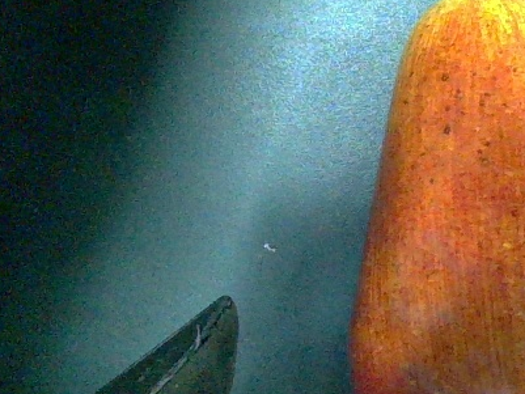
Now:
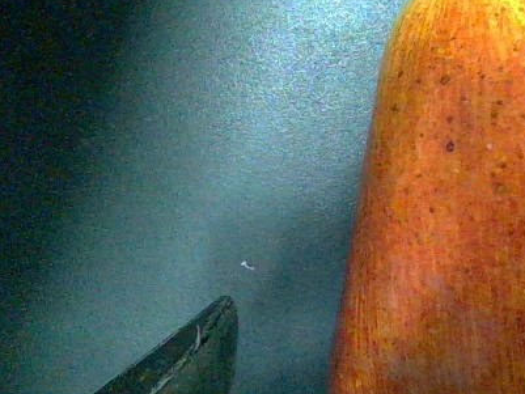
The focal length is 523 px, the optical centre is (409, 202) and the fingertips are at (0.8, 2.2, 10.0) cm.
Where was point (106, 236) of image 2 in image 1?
[144, 220]
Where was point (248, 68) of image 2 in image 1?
[271, 73]
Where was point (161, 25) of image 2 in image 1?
[195, 35]
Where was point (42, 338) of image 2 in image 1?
[87, 313]
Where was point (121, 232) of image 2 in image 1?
[157, 217]
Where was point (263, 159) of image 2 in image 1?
[284, 152]
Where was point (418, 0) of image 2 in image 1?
[428, 15]
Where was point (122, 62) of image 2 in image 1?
[162, 67]
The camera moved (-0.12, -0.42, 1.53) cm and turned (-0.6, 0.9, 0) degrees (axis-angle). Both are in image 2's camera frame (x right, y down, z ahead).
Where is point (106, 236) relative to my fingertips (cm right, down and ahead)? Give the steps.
In image 1: (144, 220)
Lens distortion: small
Without the rotation = (144, 220) rotated by (0.6, -0.9, 0) degrees = (134, 215)
Parallax in x = 134 - 106 = 28 px
Pixels from centre = 134 - 409 = -275 px
Depth = (focal length * move right - pixels from centre * move ahead) / parallax = (523 * (-0.12) - (-275) * 1.53) / 28 = (-62.76 - (-420.75)) / 28 = 357.99 / 28 = 12.8 cm
Right of the camera = (x - centre x) * depth / focal length = (106 - 409) * 12.8 / 523 = -7.4 cm
Down from the camera = (y - centre y) * depth / focal length = (236 - 202) * 12.8 / 523 = 0.8 cm
From the fingertips = (right, down, depth) - fingertips = (-7.4, 0.8, 12.8) - (0.8, 2.2, 10.0) = (-8.2, -1.4, 2.8) cm
If I closed now, would that point be between the fingertips? no
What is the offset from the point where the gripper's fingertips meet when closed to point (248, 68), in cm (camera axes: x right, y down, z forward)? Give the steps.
In image 1: (271, 73)
Lens distortion: small
Without the rotation = (271, 73) rotated by (0.6, -0.9, 0) degrees = (262, 67)
Parallax in x = 262 - 248 = 14 px
Pixels from centre = 262 - 409 = -147 px
Depth = (focal length * move right - pixels from centre * move ahead) / parallax = (523 * (-0.12) - (-147) * 1.53) / 14 = (-62.76 - (-224.91)) / 14 = 162.15 / 14 = 11.6 cm
Right of the camera = (x - centre x) * depth / focal length = (248 - 409) * 11.6 / 523 = -3.6 cm
Down from the camera = (y - centre y) * depth / focal length = (68 - 202) * 11.6 / 523 = -3.0 cm
From the fingertips = (right, down, depth) - fingertips = (-3.6, -3.0, 11.6) - (0.8, 2.2, 10.0) = (-4.4, -5.2, 1.6) cm
If I closed now, would that point be between the fingertips? no
